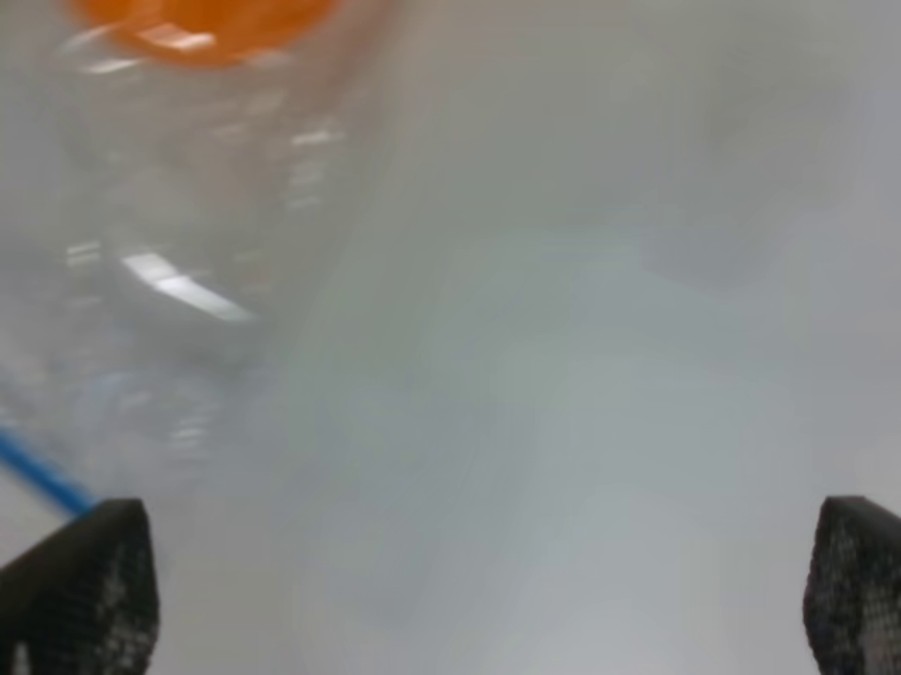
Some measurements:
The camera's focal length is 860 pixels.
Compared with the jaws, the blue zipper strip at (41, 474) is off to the left.
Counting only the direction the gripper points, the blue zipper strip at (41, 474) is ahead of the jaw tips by 6.5in.
